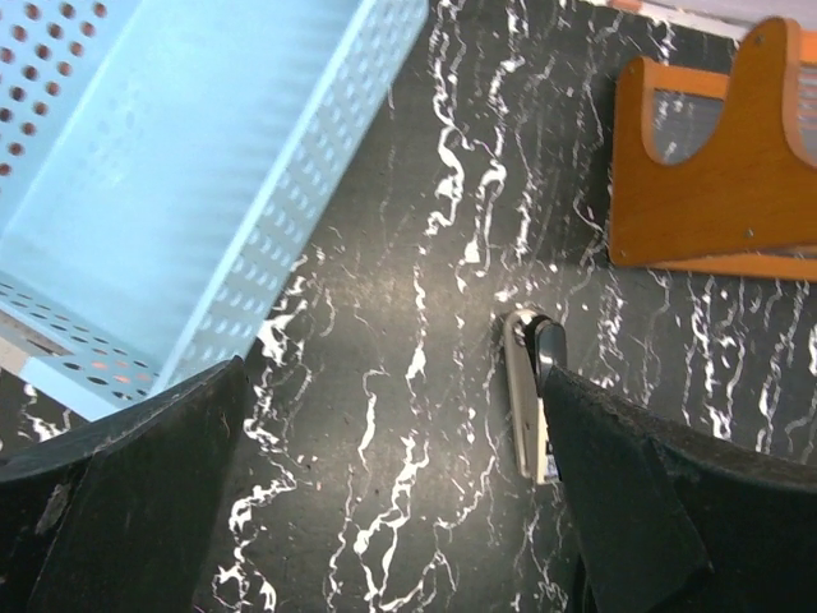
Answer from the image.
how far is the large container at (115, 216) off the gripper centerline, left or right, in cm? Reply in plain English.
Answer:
It's 19.9 cm left.
